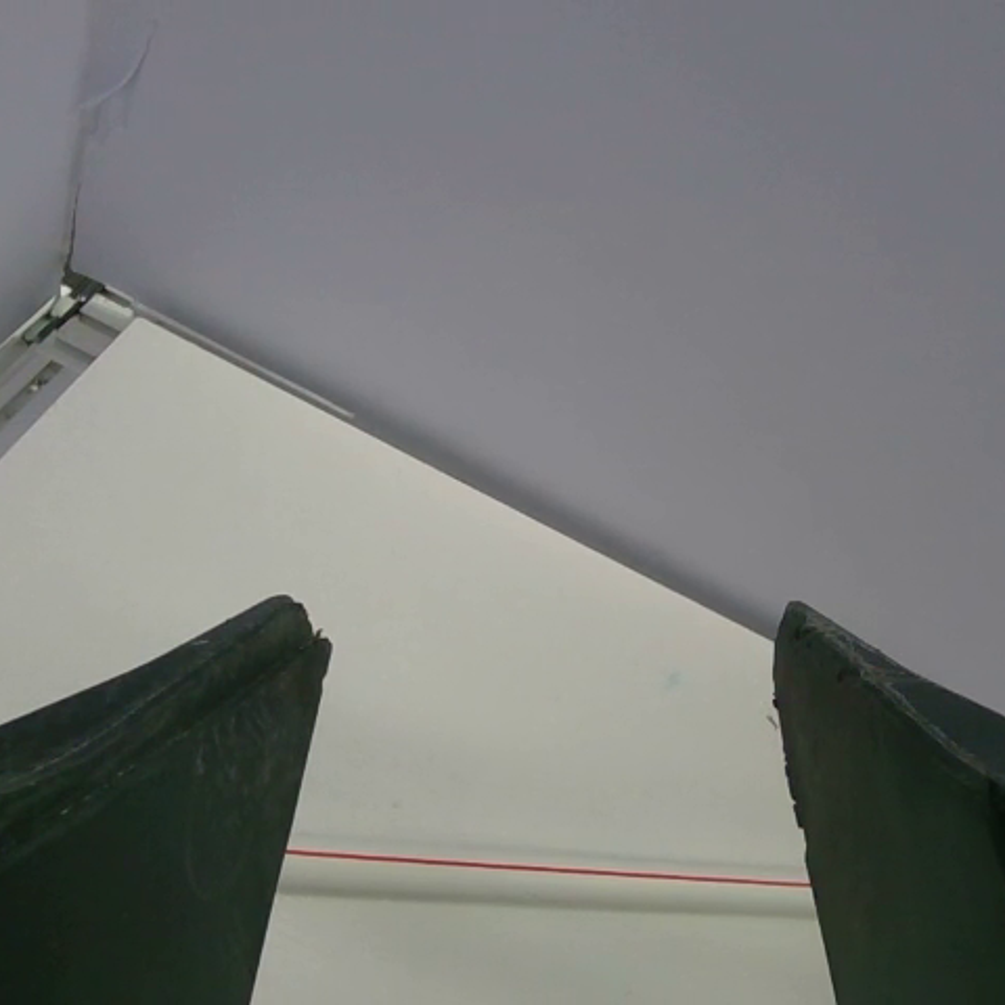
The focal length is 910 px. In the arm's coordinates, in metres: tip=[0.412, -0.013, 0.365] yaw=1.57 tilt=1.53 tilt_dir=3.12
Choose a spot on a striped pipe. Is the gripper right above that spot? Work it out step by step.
Striped pipe: at (551, 867)
Going straight down, the gripper lands at: (220, 972)
Error right in the picture ≈ 0.167 m
Error up in the picture ≈ 0.069 m
Picture right, in the arm's axes = (cos(yaw), sin(yaw)) = (cos(1.57), sin(1.57)) = (0.001, 1.000)
Picture up, in the arm's axes = (-sin(yaw), cos(yaw)) = (-1.000, 0.001)
Move = error right × picture right + error up × picture up = 0.167 × (0.001, 1.000) + 0.069 × (-1.000, 0.001) = (-0.069, 0.167) m
Goal = tip + move = (0.412, -0.013) + (-0.069, 0.167) = (0.343, 0.154) m
Length of the move = √((-0.069)² + 0.167²) = 0.181 m
Lined up (within 0.02 m)? 0.181 ≥ 0.02, so no
